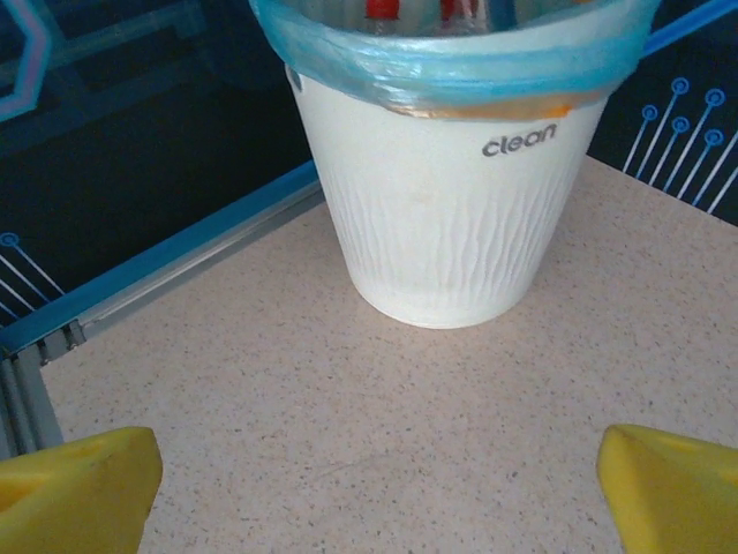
Work out whether the spot at pixel (609, 423) or the spot at pixel (53, 179) is the more distant one. -> The spot at pixel (53, 179) lies farther out.
what depth is the spot at pixel (535, 339) at -> 449 mm from the camera.
Is the spot at pixel (403, 392) nearer to the camera than the spot at pixel (531, 477), or the other way round? -> the spot at pixel (531, 477)
Given the spot at pixel (672, 311) and the spot at pixel (672, 197), return the one farther from the camera. -> Farther: the spot at pixel (672, 197)
